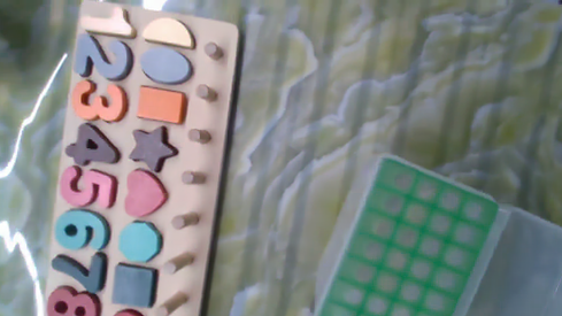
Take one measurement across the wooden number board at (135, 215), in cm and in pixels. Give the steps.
Real size: about 14.5 cm
Opposite edges: (56, 206), (213, 224)
Size in pixels = sqrt((213 - 56)^2 + (224 - 206)^2) = 158 px
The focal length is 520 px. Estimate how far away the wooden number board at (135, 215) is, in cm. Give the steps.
Depth = focal length * real size / size in pixels = 520 * 14.5 / 158 = 47.7 cm
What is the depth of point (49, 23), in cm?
47.4
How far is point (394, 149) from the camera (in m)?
0.477
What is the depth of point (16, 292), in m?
0.496
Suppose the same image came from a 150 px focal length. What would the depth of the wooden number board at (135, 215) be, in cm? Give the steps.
Depth = focal length * real size / size in pixels = 150 * 14.5 / 158 = 13.8 cm
